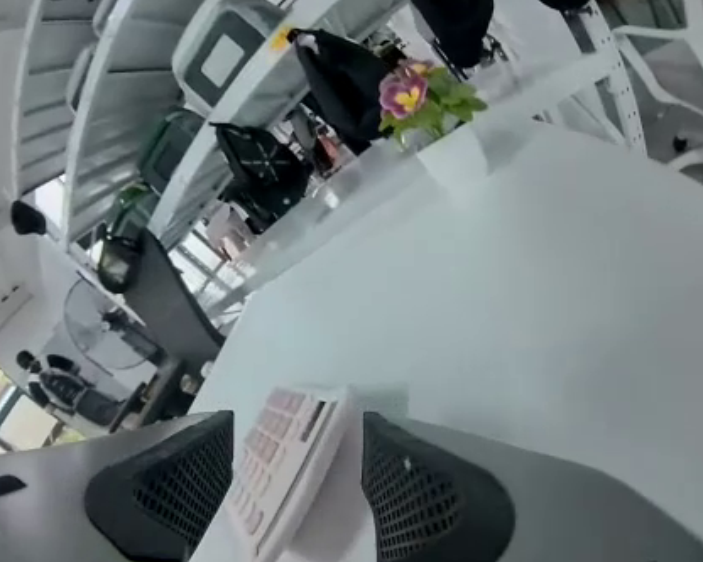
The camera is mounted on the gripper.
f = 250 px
Verify: the calculator at x=283, y=458 has smaller depth from the camera than the surface at x=362, y=524. Yes or no? -> no
does the surface at x=152, y=301 sit further than 300 mm away from the lens
Yes or no? -> yes
Taking the surface at x=507, y=223 as the reference, how far behind it is the surface at x=130, y=351 in depth (millimetres)? -> 2521 mm
Judging from the image, how far is the calculator at x=283, y=458 from the surface at x=130, y=351 (millimetres)? -> 4142 mm
Find the depth of the surface at x=286, y=323. I need it in millimetres. -> 366 mm
Which lies at a shorter distance from the camera: the surface at x=413, y=301 or the surface at x=195, y=405? -> the surface at x=413, y=301
